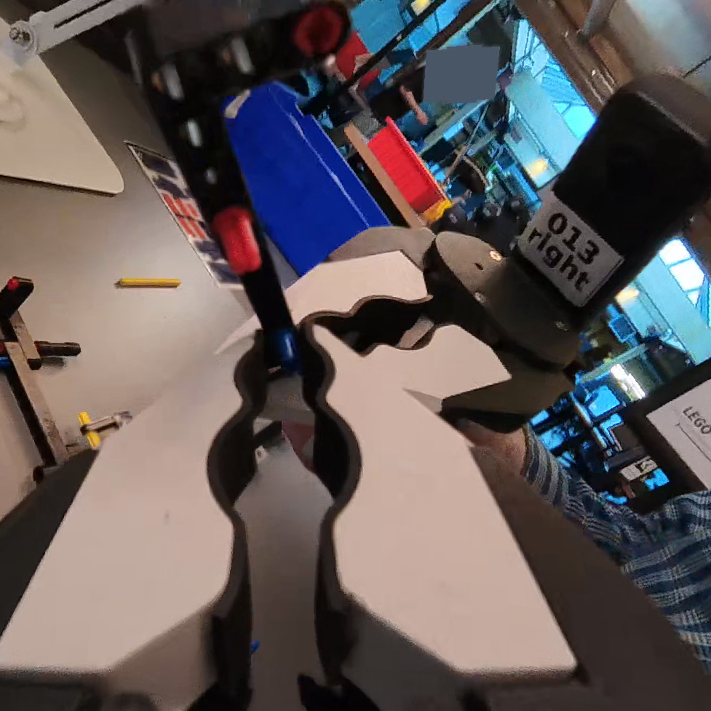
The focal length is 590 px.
Can you tell how far point (x=543, y=594) is from the camera? Give it in millimeters. Roughly is fine. Return JSON.
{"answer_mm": 72}
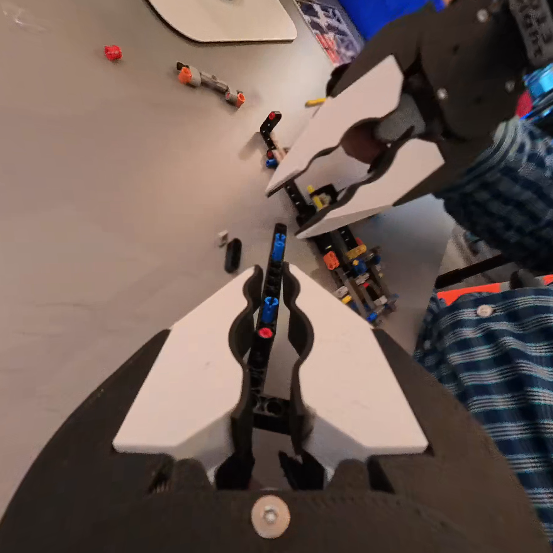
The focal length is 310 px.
Can you tell how far the black angled beam at (x=270, y=126) is from the camera? Give it in millimeters. Roughly is fine. Return JSON.
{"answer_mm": 286}
